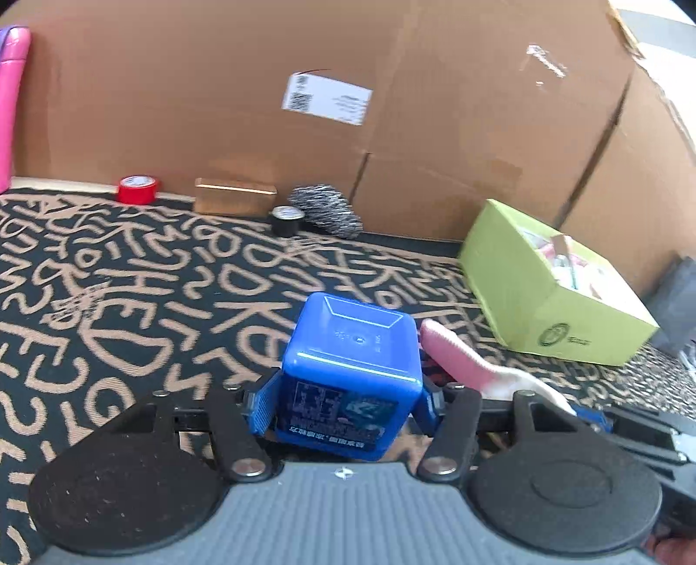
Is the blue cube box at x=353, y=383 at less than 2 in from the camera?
No
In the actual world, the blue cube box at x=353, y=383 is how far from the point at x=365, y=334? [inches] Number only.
0.9
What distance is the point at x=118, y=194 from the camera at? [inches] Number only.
10.1
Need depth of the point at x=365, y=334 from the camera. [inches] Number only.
4.8
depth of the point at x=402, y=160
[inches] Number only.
13.0
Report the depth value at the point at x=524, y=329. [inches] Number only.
10.4
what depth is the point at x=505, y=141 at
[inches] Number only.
12.9
